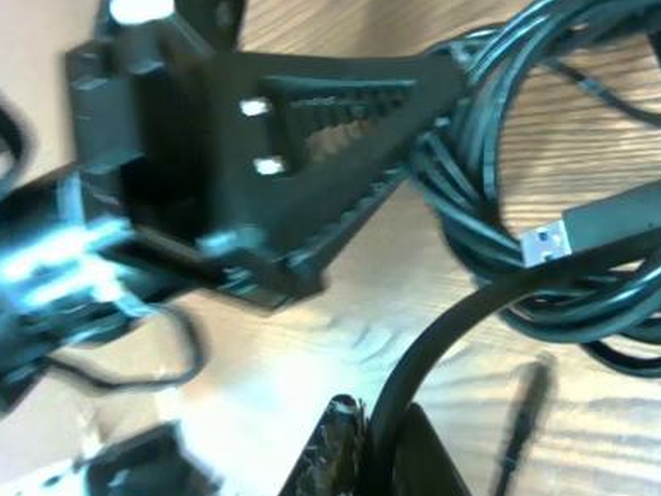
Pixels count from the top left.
Input: Measure how far the thin jack plug seen at (520, 415) and point (21, 254) are from each other. (in cm)
Output: 23.8 centimeters.
Input: How far is the thin jack plug seen at (520, 415) from where the picture was taken in cm?
Output: 28.8 centimeters.
Input: Find the depth of point (21, 254). (in cm)
Output: 17.8 centimeters.
Input: Need depth of point (92, 152) from the camera. (in cm)
Output: 14.6 centimeters.
Input: i need the depth for point (255, 97)
(in cm)
Output: 17.0 centimeters.
Input: So is point (252, 140) further from the camera than 37 centimeters, would you say? (Y/N)
Output: N.
